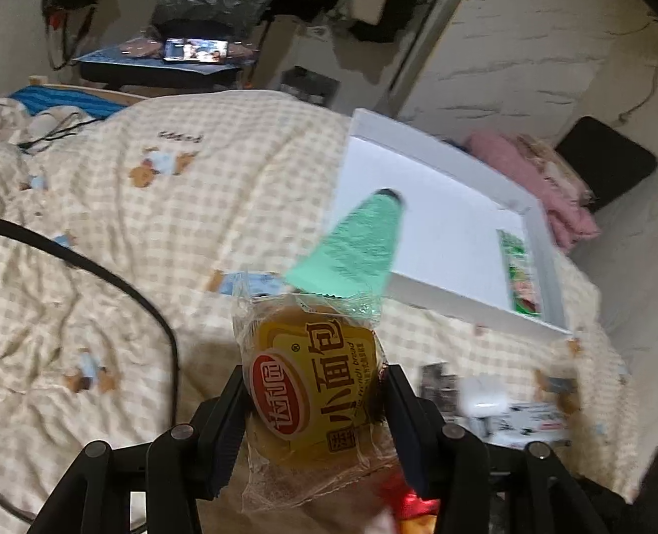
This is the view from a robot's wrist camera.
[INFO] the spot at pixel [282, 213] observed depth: 0.255 m
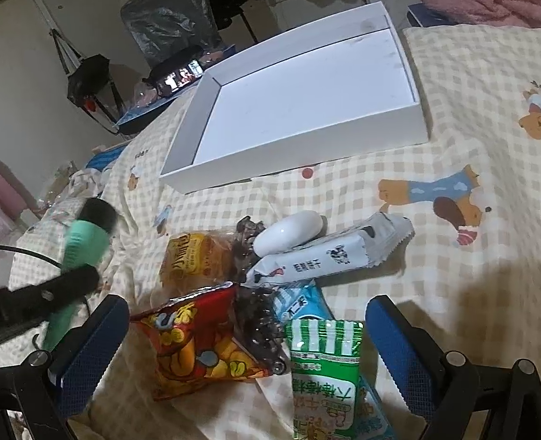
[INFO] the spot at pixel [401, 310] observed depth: 0.134 m
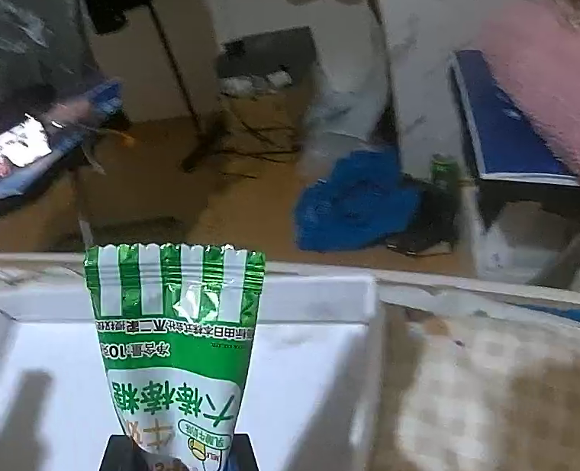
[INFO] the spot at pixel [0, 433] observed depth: 0.246 m
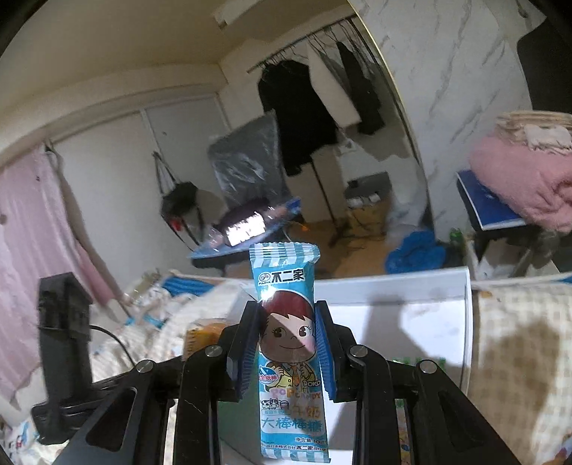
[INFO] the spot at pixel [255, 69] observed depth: 1.406 m
